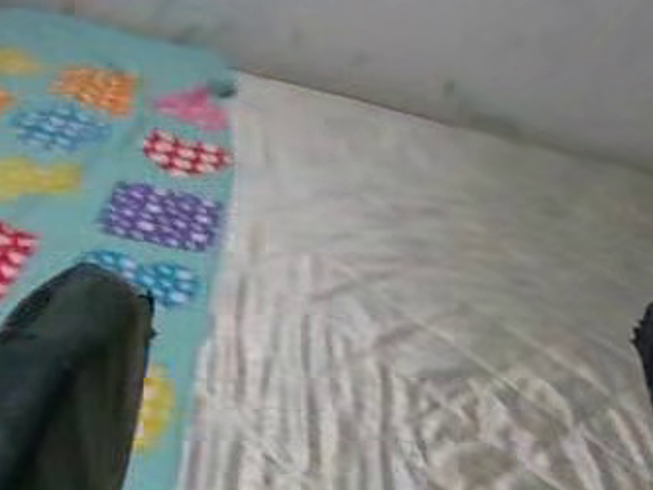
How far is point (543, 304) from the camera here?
37.82 inches

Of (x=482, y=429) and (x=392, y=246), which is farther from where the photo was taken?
(x=392, y=246)

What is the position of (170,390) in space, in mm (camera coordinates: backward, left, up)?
(-662, 131, -122)

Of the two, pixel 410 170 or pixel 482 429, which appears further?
pixel 410 170

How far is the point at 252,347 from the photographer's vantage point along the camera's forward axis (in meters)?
0.744

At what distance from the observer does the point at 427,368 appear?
78.7 cm

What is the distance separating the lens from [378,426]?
69.1cm

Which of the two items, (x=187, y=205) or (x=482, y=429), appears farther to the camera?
(x=187, y=205)

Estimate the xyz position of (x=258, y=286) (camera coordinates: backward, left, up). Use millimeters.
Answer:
(-836, 72, -44)

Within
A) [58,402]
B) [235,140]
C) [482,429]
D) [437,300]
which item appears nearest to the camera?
[58,402]

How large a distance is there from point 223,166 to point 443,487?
55.9 cm

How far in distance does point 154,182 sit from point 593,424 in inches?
22.28

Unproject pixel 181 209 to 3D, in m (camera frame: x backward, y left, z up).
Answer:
(-0.932, 0.168, 0.040)

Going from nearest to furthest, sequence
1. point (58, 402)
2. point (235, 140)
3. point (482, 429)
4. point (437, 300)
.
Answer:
point (58, 402), point (482, 429), point (437, 300), point (235, 140)

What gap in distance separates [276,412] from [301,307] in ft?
0.558

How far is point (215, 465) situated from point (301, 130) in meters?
0.729

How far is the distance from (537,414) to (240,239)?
37.5 cm

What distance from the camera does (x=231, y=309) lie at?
0.788 meters

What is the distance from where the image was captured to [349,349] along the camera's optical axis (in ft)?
2.558

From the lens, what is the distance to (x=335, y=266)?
2.998ft

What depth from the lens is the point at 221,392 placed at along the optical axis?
26.67 inches

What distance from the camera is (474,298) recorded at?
933mm
